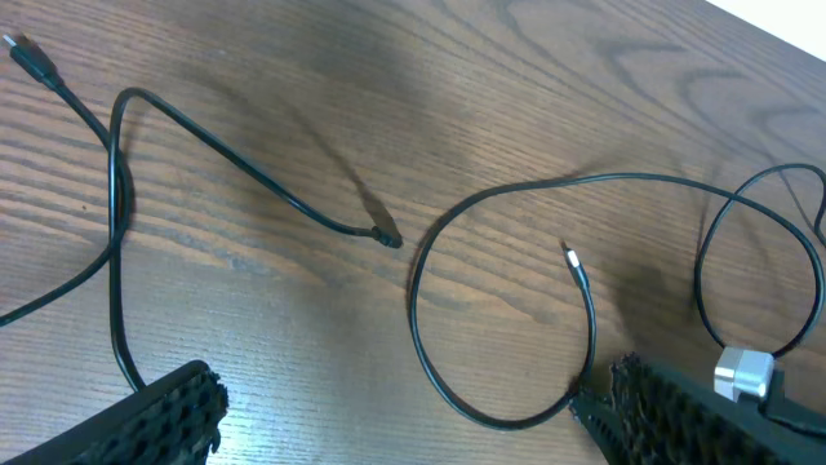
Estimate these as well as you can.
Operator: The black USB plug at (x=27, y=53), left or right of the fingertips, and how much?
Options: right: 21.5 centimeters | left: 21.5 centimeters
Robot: left: 21.5 centimeters
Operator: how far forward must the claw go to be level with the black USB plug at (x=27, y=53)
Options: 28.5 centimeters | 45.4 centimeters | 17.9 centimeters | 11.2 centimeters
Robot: 17.9 centimeters
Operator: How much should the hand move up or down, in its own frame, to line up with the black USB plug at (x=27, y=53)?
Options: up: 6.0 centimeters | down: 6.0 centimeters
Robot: up: 6.0 centimeters
